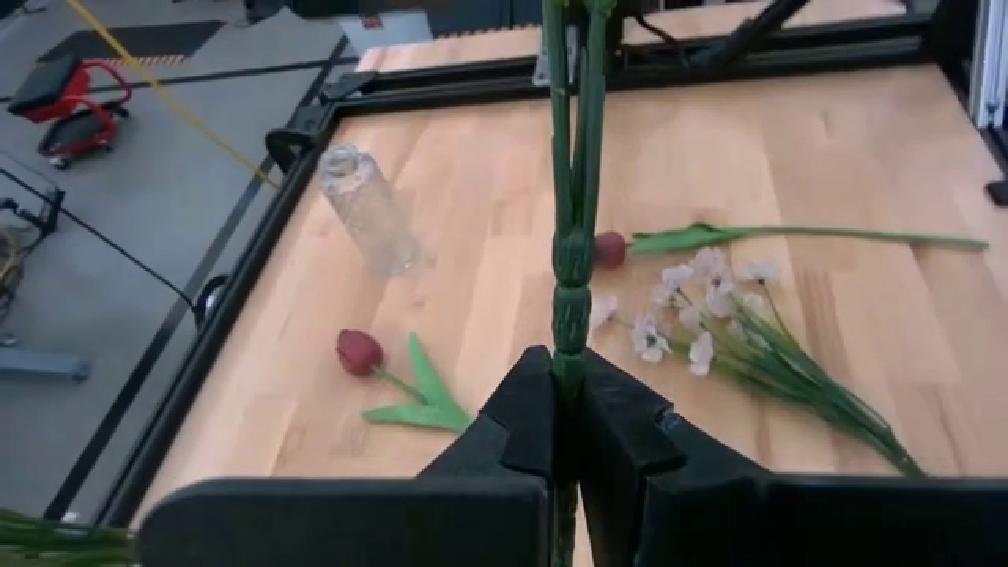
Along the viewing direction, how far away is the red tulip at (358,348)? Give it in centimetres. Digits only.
44.6
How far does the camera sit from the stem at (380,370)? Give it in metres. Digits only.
0.450
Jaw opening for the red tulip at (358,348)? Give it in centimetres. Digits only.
3.8
